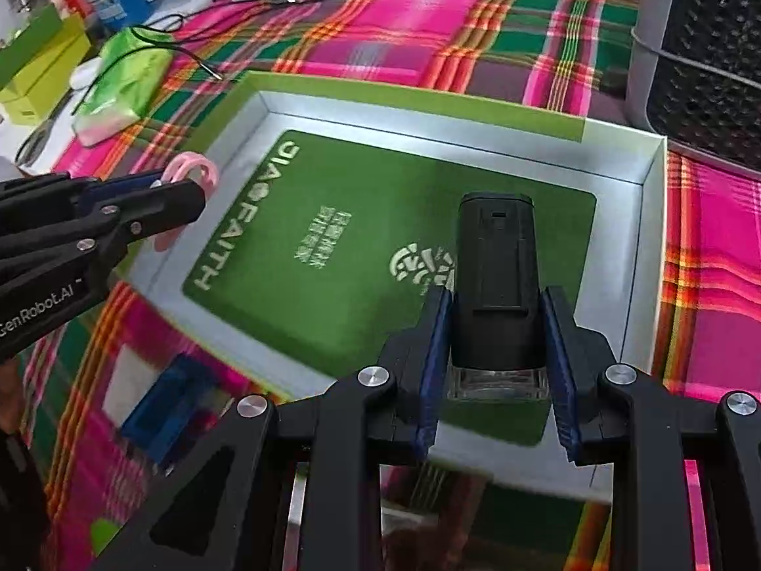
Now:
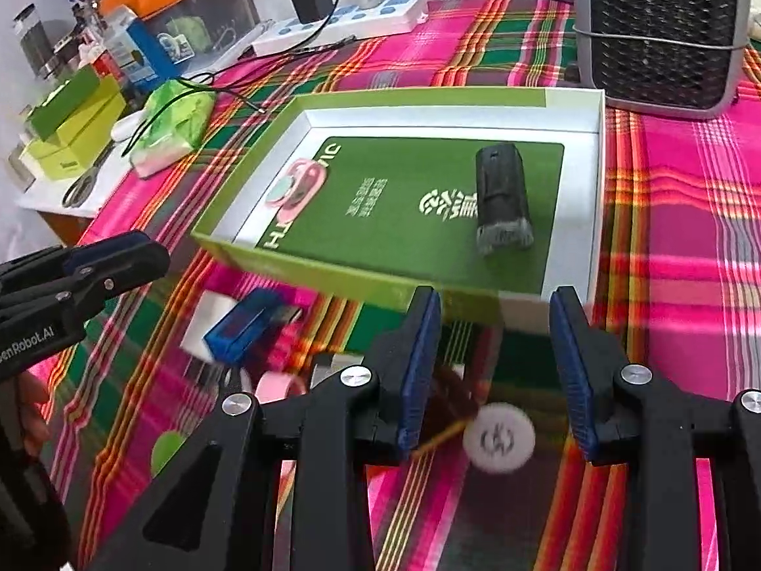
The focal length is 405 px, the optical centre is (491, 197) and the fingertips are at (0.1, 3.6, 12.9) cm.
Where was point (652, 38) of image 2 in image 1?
[742, 78]
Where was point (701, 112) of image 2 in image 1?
out of view
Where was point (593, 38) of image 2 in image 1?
[663, 58]
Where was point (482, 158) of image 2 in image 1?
[484, 216]
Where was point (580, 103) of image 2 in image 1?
[629, 145]
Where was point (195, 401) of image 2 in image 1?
[128, 470]
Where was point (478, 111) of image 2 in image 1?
[487, 129]
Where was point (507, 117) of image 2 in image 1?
[524, 143]
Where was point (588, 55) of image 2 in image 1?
[648, 77]
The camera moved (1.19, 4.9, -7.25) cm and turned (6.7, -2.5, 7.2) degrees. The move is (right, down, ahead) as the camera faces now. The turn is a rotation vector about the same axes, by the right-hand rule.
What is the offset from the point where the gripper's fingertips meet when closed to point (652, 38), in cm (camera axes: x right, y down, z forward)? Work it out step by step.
In image 1: (742, 78)
Lens distortion: too large to triangulate
Depth by eye ≈ 22.0 cm
Right of the camera ≈ 9.8 cm
Down from the camera ≈ -9.7 cm
Offset = (right, down, depth) − fingertips = (9.8, -9.7, 22.0) − (0.1, 3.6, 12.9) = (9.7, -13.3, 9.1) cm
If I closed now, would that point be between the fingertips? no
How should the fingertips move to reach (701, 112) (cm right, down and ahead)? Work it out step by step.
In image 1: out of view, so can't triangulate
Depth by eye ≈ 24.6 cm
Right of the camera ≈ 14.4 cm
Down from the camera ≈ -5.8 cm
Offset = (right, down, depth) − fingertips = (14.4, -5.8, 24.6) − (0.1, 3.6, 12.9) = (14.3, -9.4, 11.7) cm
If I closed now, would that point be between the fingertips? no
